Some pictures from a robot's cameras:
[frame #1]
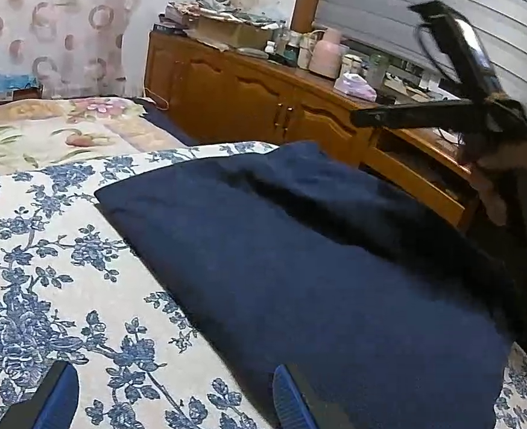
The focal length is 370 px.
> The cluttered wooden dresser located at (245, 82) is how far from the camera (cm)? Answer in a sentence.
It's about 161.6 cm away.
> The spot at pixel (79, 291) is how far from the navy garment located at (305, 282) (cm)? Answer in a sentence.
That's roughly 14.9 cm.
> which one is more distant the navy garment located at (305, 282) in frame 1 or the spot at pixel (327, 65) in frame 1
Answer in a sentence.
The spot at pixel (327, 65) in frame 1, it's more distant.
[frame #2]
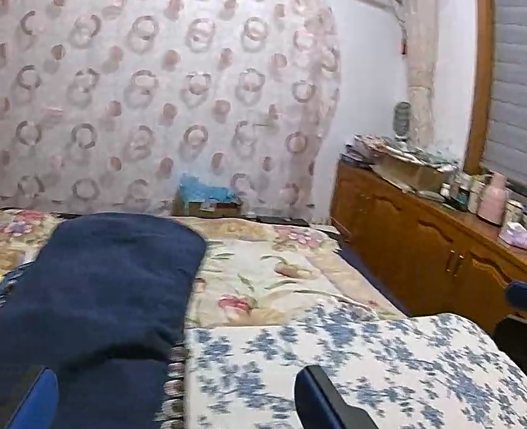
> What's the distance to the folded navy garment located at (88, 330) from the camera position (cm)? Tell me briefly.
Estimated at 22.6 cm.
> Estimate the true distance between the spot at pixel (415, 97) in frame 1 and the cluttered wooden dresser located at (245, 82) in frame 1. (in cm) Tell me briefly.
Just about 76.2 cm.
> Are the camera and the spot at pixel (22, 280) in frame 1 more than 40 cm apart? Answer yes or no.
no
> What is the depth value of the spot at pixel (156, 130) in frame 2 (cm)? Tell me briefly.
About 197.5 cm.
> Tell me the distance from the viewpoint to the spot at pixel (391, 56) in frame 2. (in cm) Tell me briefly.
Roughly 229.2 cm.
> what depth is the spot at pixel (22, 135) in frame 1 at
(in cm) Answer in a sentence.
I'd estimate 88.4 cm.
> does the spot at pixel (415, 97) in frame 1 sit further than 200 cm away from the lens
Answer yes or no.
no
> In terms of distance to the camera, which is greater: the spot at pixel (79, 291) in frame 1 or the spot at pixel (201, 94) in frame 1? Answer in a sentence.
The spot at pixel (201, 94) in frame 1 is more distant.
